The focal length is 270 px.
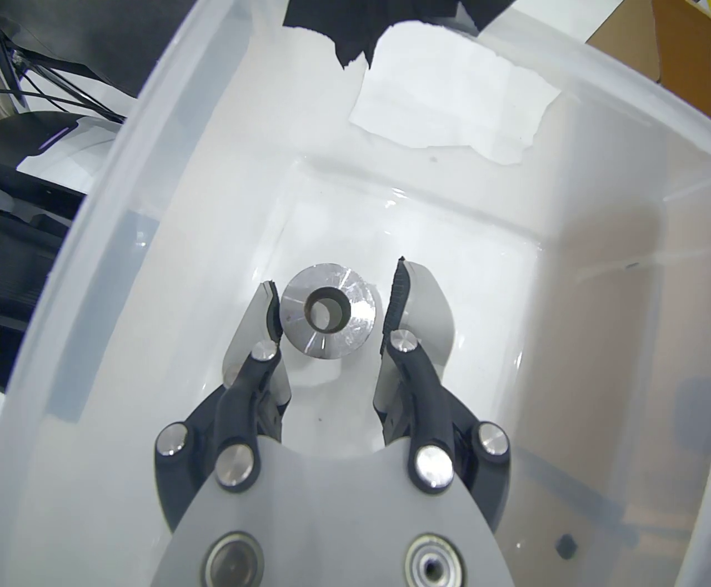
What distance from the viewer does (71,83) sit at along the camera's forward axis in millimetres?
414

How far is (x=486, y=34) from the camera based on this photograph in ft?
0.25

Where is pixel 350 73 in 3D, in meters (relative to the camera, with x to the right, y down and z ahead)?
(0.002, -0.085, 0.104)

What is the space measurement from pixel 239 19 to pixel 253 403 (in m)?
0.12

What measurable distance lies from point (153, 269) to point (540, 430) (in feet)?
0.62

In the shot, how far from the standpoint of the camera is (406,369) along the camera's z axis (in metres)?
0.08

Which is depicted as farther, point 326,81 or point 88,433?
point 326,81

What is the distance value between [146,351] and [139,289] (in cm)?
3.3

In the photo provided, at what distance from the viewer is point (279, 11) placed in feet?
0.29

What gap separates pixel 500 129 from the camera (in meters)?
0.11

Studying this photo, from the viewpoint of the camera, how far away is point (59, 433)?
0.06m

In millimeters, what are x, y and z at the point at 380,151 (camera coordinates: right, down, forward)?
(19, -72, 144)

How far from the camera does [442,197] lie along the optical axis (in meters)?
0.16

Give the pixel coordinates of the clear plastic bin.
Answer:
(105, 195)

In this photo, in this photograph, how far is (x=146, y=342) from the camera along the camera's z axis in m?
0.10

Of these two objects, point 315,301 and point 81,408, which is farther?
point 315,301

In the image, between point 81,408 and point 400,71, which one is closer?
point 81,408

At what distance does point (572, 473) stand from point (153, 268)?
0.609 ft
